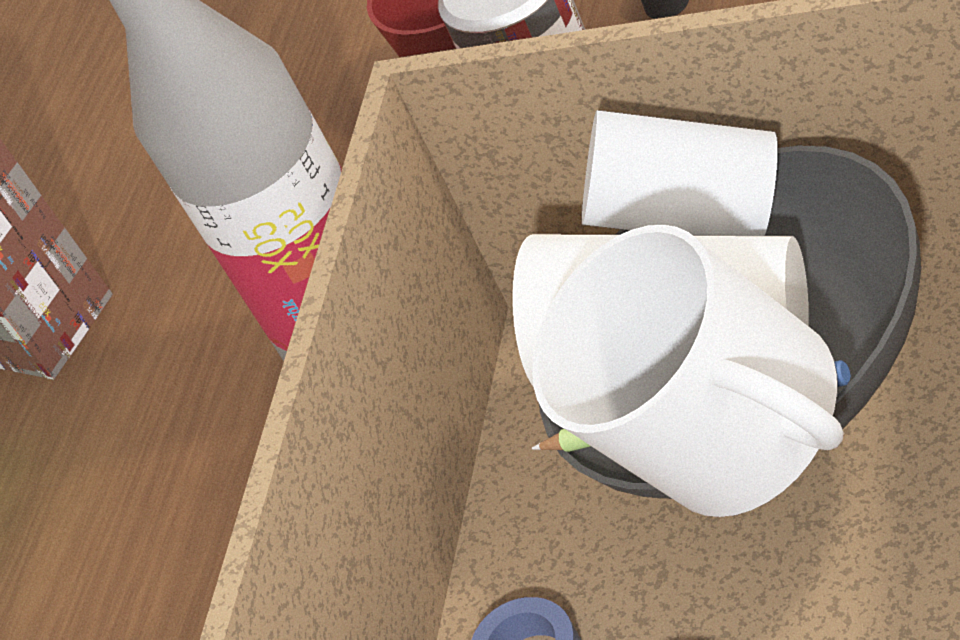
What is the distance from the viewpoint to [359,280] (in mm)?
847

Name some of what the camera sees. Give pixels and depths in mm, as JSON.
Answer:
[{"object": "cylinder", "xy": [679, 176], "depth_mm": 821}]

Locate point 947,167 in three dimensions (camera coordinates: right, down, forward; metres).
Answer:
(0.211, -0.069, 0.882)

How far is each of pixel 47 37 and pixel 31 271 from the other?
316 millimetres

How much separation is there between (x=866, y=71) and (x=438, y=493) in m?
0.272

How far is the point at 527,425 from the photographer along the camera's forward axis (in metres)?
0.956

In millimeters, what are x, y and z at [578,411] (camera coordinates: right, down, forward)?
(37, 35, 737)

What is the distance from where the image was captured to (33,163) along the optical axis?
1.250 meters

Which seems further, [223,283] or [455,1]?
[223,283]

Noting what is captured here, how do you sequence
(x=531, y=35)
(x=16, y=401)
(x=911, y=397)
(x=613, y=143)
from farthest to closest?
1. (x=16, y=401)
2. (x=531, y=35)
3. (x=911, y=397)
4. (x=613, y=143)

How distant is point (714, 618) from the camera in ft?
2.776

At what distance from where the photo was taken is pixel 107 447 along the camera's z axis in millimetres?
1053

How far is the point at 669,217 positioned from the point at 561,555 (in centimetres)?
17.2

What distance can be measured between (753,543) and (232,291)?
371mm

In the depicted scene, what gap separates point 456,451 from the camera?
0.931m

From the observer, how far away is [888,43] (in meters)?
0.832

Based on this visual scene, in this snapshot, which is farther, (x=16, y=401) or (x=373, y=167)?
(x=16, y=401)

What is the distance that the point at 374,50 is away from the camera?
3.946 feet
